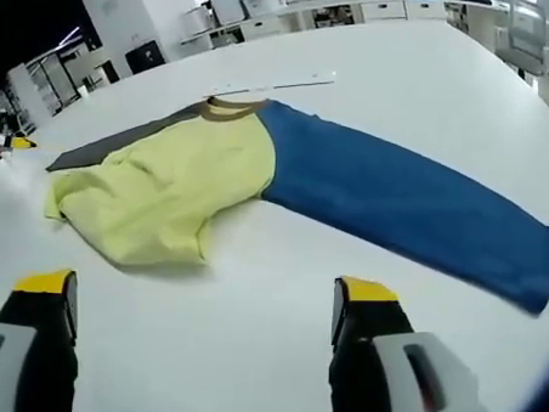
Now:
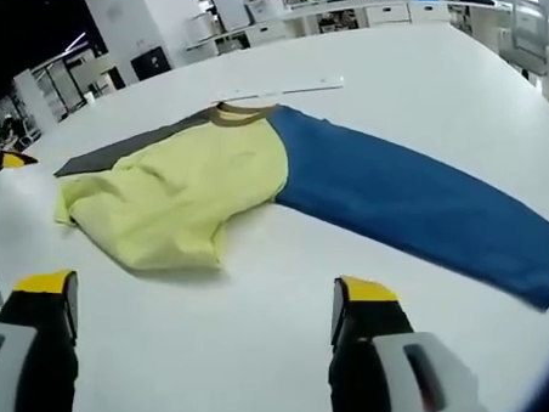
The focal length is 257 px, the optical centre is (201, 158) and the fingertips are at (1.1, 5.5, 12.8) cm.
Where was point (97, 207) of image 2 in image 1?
[86, 202]
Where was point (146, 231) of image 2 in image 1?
[132, 226]
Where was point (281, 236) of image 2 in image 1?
[266, 232]
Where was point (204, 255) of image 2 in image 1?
[189, 251]
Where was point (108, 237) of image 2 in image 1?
[95, 232]
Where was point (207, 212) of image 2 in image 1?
[193, 207]
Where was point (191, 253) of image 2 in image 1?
[176, 249]
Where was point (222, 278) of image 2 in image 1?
[206, 275]
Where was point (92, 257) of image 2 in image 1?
[83, 253]
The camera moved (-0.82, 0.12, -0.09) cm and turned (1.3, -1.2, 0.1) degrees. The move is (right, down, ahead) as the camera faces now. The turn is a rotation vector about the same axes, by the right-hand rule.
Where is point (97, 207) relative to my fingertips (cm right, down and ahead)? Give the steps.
Same point in image 1: (86, 202)
Lens distortion: small
Corrected for the turn = (86, 202) rotated by (-1.3, 1.2, -0.1) degrees = (92, 208)
Disparity in x = 92 - 97 = -5 px, too small to triangulate
Depth ~ 32.8 cm
Right of the camera ~ -14.2 cm
Down from the camera ~ 6.7 cm
From the fingertips = (right, down, depth) - fingertips = (-14.2, 6.7, 32.8) - (1.1, 5.5, 12.8) = (-15.3, 1.2, 20.0) cm
Would closing now pinch that exact spot? no
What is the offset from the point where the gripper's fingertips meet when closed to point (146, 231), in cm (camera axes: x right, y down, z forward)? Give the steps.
Same point in image 1: (132, 226)
Lens distortion: small
Corrected for the turn = (132, 226) rotated by (-1.3, 1.2, -0.1) degrees = (137, 232)
Disparity in x = 137 - 146 = -9 px, too small to triangulate
Depth ~ 25.8 cm
Right of the camera ~ -5.8 cm
Down from the camera ~ 7.7 cm
From the fingertips = (right, down, depth) - fingertips = (-5.8, 7.7, 25.8) - (1.1, 5.5, 12.8) = (-6.9, 2.2, 13.0) cm
Would closing now pinch that exact spot? no
